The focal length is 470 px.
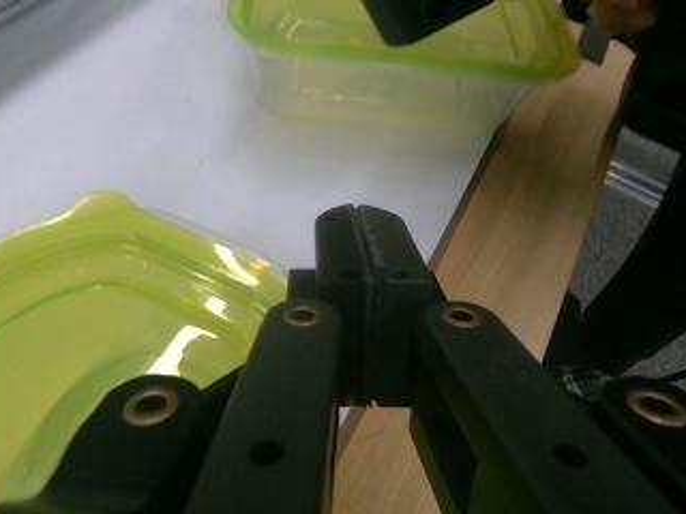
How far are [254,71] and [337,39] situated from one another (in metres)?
0.06

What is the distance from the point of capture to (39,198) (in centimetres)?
18.8

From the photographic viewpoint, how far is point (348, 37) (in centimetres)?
27.0

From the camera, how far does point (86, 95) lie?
21.9 cm

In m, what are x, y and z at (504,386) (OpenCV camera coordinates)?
(0.022, 0.017, 0.063)

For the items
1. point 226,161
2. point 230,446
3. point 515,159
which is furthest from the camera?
point 515,159

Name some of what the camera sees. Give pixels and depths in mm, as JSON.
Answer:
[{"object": "round tub", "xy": [63, 354], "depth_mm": 161}]

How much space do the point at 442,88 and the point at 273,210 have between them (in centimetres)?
10.3

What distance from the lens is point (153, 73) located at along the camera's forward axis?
233 mm

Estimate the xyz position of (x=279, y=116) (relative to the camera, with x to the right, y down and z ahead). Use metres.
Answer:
(-0.032, -0.070, 0.232)

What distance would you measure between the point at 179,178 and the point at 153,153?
0.02 metres

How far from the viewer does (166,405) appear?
0.06m

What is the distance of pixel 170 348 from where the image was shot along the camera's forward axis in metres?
0.17

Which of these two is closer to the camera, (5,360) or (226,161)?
(5,360)

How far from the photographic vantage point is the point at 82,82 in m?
0.22

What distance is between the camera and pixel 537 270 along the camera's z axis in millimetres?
227

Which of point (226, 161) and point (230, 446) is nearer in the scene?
point (230, 446)

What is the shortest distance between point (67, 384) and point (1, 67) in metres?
0.17
